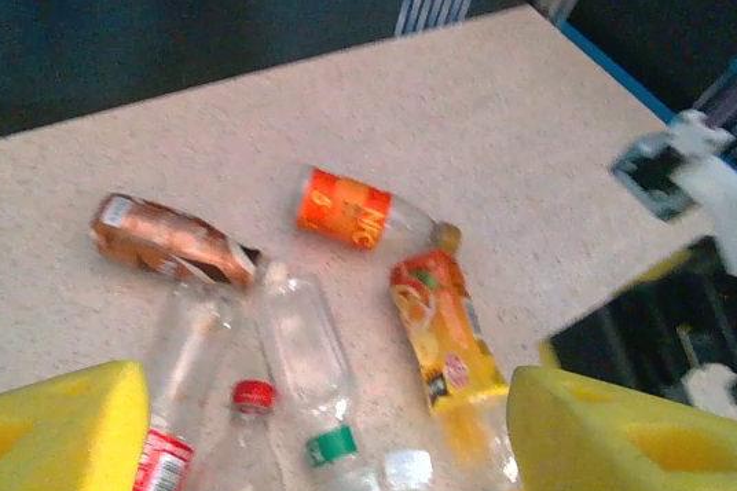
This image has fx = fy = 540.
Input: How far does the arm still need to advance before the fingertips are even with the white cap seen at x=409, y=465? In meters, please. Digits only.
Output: 0.175
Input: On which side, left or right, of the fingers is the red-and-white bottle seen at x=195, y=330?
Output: left
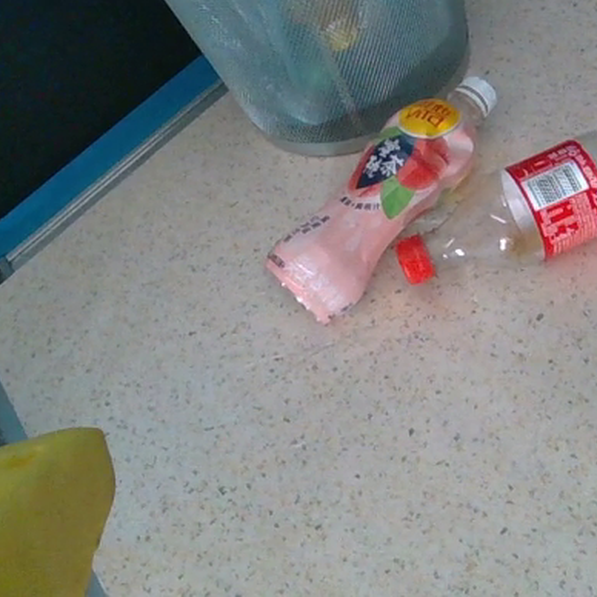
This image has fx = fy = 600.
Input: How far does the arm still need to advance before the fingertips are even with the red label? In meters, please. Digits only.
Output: 0.260
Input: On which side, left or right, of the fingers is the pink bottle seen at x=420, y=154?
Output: right
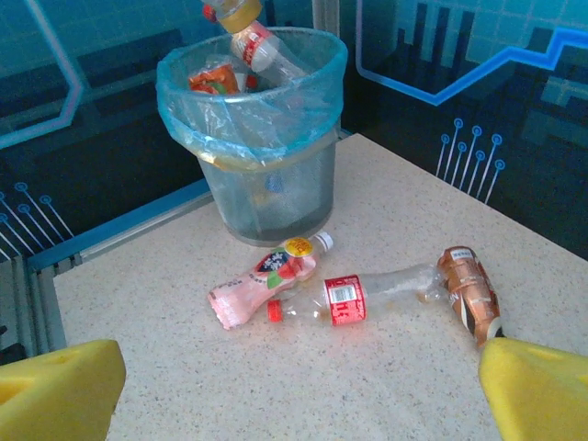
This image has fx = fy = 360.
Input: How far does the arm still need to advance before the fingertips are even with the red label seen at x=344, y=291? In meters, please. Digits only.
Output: 0.315
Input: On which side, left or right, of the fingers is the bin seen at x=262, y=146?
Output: left
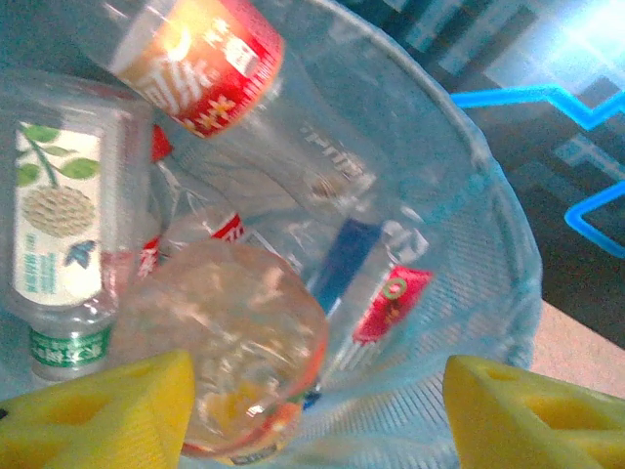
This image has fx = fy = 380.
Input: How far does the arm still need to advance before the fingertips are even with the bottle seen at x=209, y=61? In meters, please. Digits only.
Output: 0.091
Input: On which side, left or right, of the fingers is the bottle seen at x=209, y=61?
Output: left
